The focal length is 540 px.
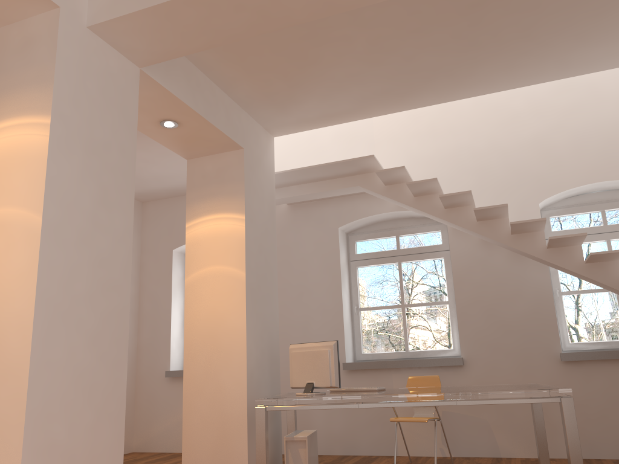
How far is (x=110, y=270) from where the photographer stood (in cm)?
314

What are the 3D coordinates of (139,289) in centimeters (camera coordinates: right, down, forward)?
(-237, 80, 748)

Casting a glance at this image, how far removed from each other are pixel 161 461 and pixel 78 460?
144 inches

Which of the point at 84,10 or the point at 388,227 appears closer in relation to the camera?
the point at 84,10

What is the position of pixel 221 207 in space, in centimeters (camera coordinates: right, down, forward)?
(-82, -23, 501)

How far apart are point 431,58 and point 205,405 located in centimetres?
350

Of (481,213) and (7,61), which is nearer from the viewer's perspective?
(7,61)

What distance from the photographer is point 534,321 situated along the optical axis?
18.4 ft

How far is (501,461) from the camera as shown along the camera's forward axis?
5240 mm

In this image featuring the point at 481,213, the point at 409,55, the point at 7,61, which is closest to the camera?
the point at 7,61

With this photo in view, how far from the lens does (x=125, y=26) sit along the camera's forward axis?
3.22 m

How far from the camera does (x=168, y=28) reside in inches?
128

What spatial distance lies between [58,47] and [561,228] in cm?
692

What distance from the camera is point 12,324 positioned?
2641 millimetres

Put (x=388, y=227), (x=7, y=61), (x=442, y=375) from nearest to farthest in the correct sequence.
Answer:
1. (x=7, y=61)
2. (x=442, y=375)
3. (x=388, y=227)

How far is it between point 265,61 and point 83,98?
1.69m

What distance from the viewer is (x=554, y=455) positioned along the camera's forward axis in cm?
527

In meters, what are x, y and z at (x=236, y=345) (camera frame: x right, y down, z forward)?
(-0.64, 0.99, 4.64)

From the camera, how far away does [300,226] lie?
6800 millimetres

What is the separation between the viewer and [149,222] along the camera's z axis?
7678 millimetres

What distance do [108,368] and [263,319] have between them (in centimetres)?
209

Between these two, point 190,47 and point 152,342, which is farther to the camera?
point 152,342

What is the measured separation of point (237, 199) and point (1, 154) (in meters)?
2.27
